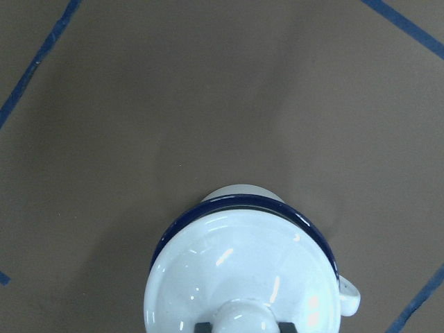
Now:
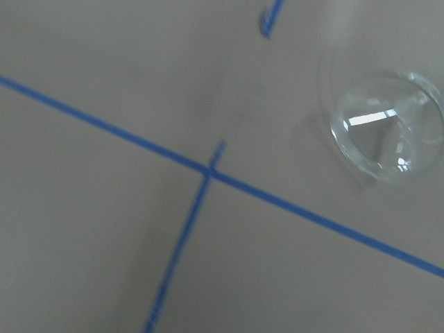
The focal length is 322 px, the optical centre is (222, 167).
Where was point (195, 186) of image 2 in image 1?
out of view
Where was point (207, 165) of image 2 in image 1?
out of view
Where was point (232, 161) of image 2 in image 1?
out of view
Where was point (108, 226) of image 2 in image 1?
out of view
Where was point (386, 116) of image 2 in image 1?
out of view
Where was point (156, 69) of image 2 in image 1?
out of view
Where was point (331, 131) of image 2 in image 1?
out of view
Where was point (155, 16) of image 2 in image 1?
out of view
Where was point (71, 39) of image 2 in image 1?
out of view
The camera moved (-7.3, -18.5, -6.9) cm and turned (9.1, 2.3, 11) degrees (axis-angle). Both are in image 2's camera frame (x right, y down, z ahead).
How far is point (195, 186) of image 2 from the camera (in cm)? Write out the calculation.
Same point in image 1: out of view, so can't triangulate
Estimated depth ≈ 37.3 cm
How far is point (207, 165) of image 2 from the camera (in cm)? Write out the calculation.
Same point in image 1: out of view, so can't triangulate
Estimated depth ≈ 37.4 cm
